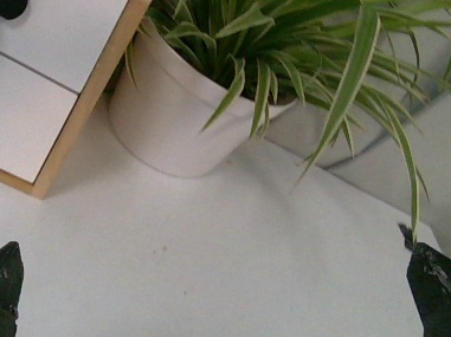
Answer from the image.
Give the straight-line distance between the white pot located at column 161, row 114 and the tool tip.
About 0.350 metres.
